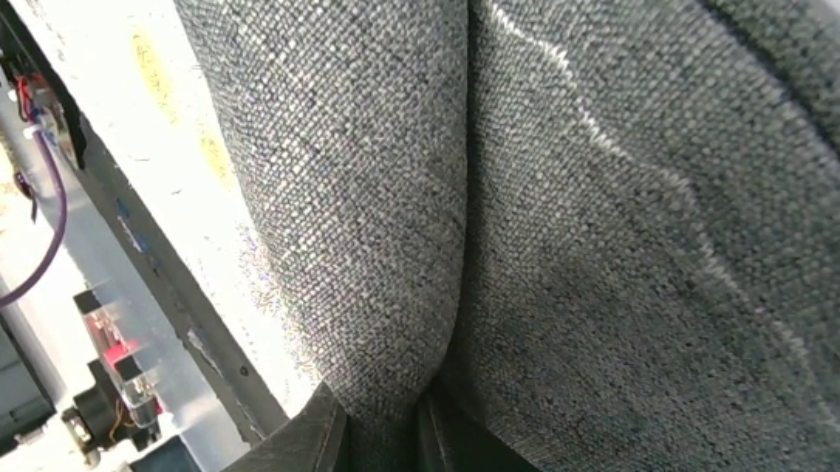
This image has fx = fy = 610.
tool tip to the cloth @ (563, 163), distance please
Tell me briefly. -> The cloth @ (563, 163) lies roughly 0.077 m from the fingertips.
